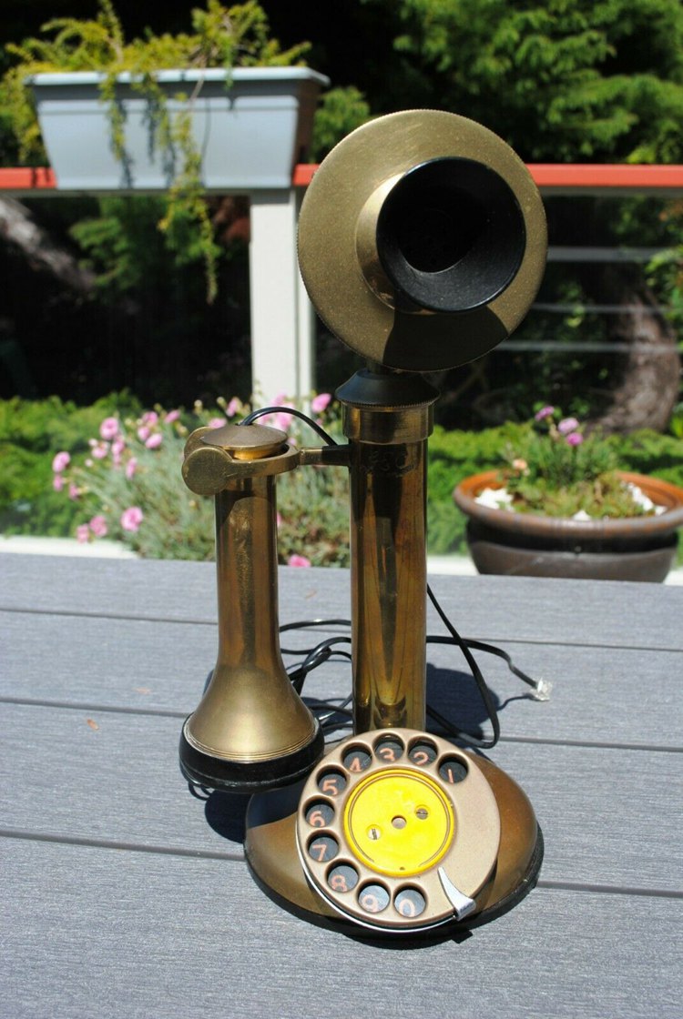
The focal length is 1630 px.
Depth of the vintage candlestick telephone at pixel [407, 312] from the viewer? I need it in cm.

61.7cm or so.

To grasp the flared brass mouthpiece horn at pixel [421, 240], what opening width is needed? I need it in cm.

About 9.7cm.

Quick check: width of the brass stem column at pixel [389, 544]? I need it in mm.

29mm or so.

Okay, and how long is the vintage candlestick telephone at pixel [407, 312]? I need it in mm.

Maybe 318mm.

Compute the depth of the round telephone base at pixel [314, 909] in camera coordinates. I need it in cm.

Depth: 61.8cm.

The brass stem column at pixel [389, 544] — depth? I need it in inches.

The depth is 25.8in.

